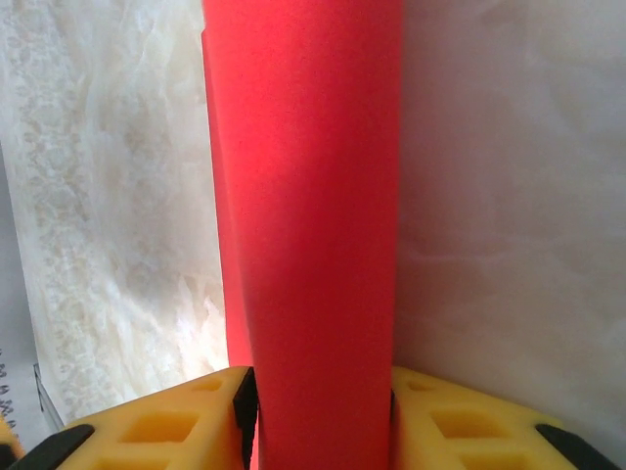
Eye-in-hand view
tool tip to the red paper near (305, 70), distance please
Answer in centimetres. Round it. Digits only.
7
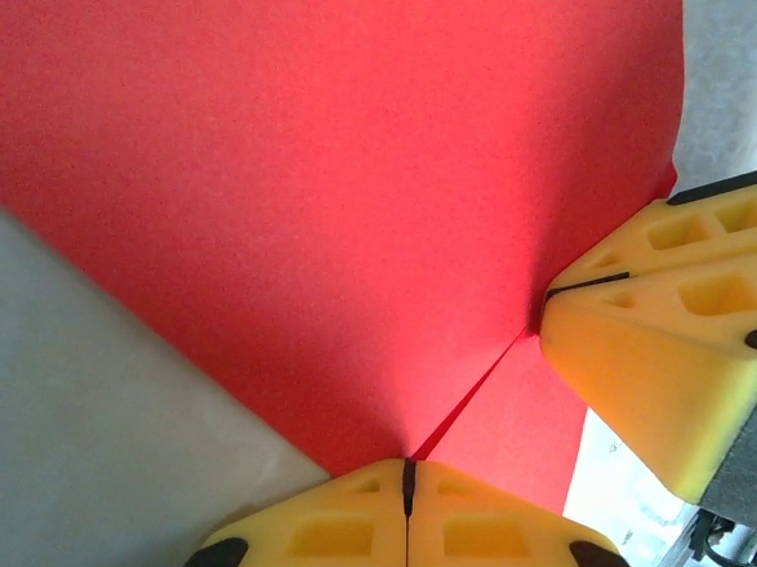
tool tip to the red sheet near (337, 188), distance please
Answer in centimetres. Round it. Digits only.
6
